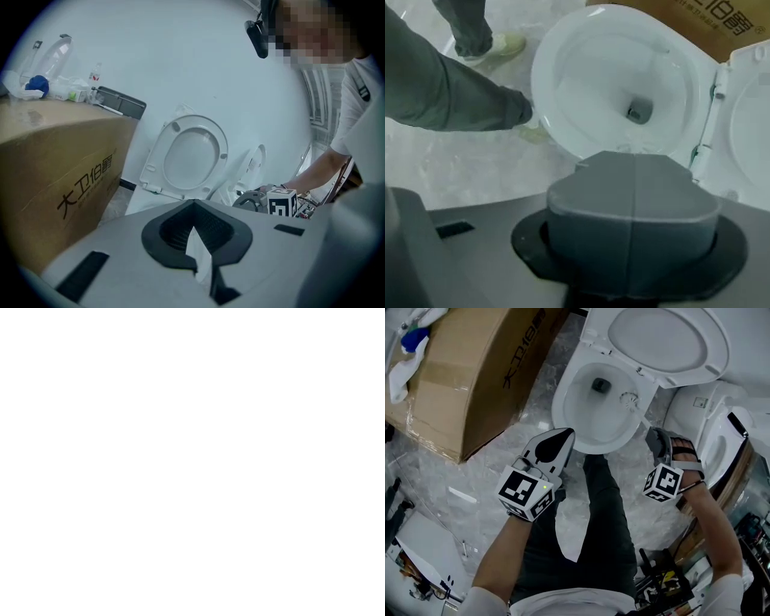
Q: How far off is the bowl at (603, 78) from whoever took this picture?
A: 0.405 m
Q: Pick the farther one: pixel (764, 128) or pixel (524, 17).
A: pixel (524, 17)
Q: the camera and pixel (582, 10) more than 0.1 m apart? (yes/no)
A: yes
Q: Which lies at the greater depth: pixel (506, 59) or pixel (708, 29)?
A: pixel (506, 59)
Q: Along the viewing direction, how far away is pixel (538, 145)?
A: 0.727 m
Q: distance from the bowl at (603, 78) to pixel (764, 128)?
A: 0.400 m
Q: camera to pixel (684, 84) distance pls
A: 0.321 m
